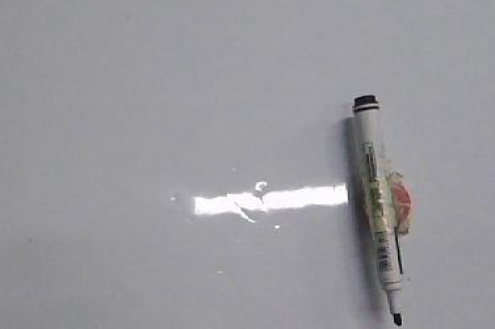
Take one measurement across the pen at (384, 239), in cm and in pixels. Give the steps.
Physical size ~ 13.5 cm
Opposite edges: (362, 95), (398, 325)
Apparent size = sqrt((398 - 362)**2 + (325 - 95)**2) = 233 px
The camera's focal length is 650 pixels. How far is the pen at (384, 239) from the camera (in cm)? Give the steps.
Distance from the camera = focal length * physical size / apparent size = 650 * 13.5 / 233 = 37.7 cm
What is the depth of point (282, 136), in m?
0.39
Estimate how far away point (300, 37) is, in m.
0.39
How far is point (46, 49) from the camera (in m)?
0.37
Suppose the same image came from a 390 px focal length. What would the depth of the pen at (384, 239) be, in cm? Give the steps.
Distance from the camera = focal length * physical size / apparent size = 390 * 13.5 / 233 = 22.6 cm
